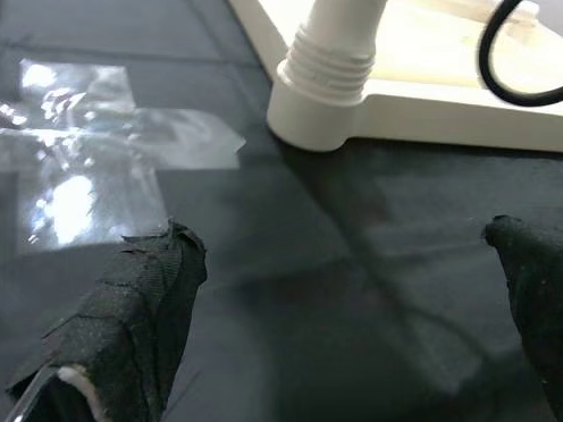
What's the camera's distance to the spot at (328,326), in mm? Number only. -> 181
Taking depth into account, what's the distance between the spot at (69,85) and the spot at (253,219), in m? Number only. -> 0.142
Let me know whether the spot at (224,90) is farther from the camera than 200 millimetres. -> Yes
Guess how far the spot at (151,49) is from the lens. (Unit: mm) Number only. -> 334
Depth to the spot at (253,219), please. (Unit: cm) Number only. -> 21.9
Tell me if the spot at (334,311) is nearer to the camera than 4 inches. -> No
